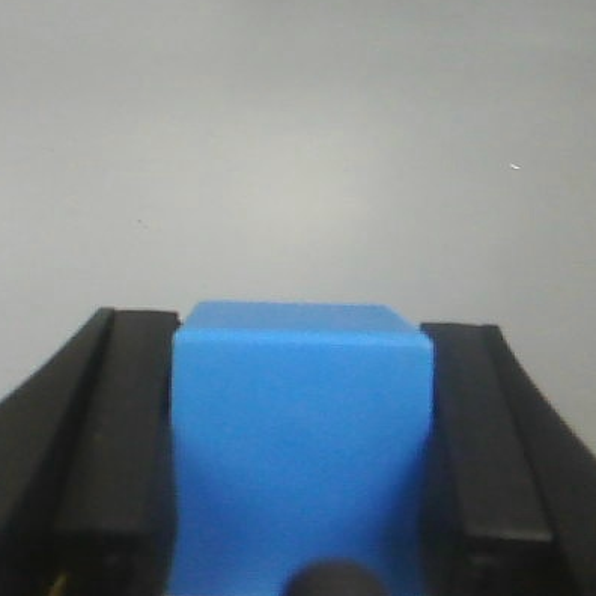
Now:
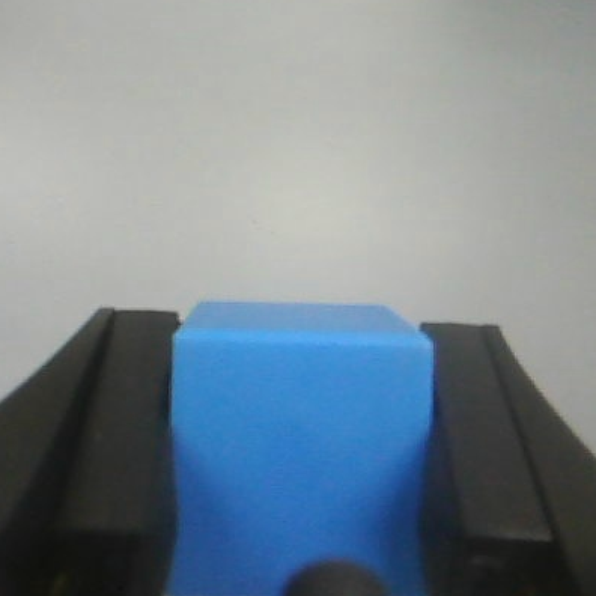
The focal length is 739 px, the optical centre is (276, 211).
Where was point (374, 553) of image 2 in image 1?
moved
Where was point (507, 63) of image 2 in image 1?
[385, 26]
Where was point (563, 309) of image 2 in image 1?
[465, 252]
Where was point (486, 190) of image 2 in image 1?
[380, 150]
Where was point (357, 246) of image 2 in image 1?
[264, 222]
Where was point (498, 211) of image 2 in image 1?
[394, 169]
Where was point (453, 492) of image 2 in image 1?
on the gripper
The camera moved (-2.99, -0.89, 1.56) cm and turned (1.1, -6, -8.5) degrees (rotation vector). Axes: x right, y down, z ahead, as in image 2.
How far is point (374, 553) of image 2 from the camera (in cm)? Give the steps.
In image 1: it moved, so can't triangulate
Estimated depth ≈ 10.1 cm
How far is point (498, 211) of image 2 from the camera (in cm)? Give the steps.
In image 1: (394, 169)
Lens distortion: small
With the camera's turn undone = (394, 169) rotated by (-1.1, 6, 8.5) degrees = (479, 206)
Disparity in x = 479 - 498 = -19 px
Pixels from centre = 479 - 276 = 203 px
Depth = (focal length * move right - pixels from centre * move ahead) / disparity = (739 * (-2.99) - 203 * 1.56) / (-19) = (-2209.61 - 316.68) / (-19) = -2526.29 / (-19) = 133.0 cm
